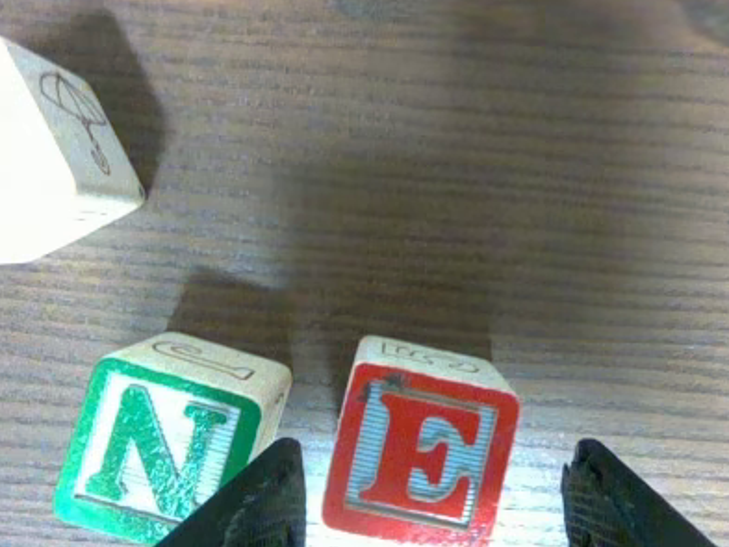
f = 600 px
Q: Estimate how far from the lens the surface at (110,54) is. Answer in mm. A rough figure will do.
A: The depth is 134 mm.
Q: Estimate how far from the lens the surface at (36,136) is. Answer in mm. A rough figure will do.
A: The depth is 105 mm.
Q: Estimate how far from the lens the surface at (201,158) is. Answer in mm. A rough figure will do.
A: The depth is 134 mm.
Q: Estimate how far from the lens the surface at (405,497) is. Answer in mm. A rough figure will do.
A: The depth is 104 mm.
Q: Estimate how far from the lens the surface at (179,95) is. Answer in mm. A rough figure will do.
A: The depth is 133 mm.
Q: Estimate how far from the lens the surface at (405,399) is. Answer in mm. A rough figure will do.
A: The depth is 104 mm.
Q: distance between the surface at (110,54) and the surface at (295,279)? Answer in mm. A rough figure will do.
A: Straight line: 62 mm.
Q: Where along the depth axis is the surface at (295,279), counting from the camera? Answer in mm. A rough figure will do.
A: Estimated at 134 mm.
